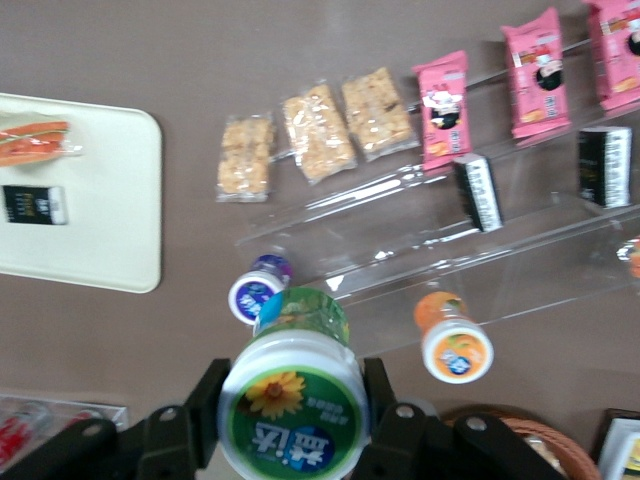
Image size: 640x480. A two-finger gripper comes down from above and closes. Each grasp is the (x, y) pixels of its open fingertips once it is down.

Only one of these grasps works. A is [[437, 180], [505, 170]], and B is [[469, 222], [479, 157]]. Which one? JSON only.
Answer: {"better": "A", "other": "too_narrow"}

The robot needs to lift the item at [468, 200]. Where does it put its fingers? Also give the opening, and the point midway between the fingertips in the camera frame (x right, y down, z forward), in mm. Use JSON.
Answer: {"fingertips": [[450, 198], [498, 183]], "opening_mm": 51, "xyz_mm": [157, -52, 404]}

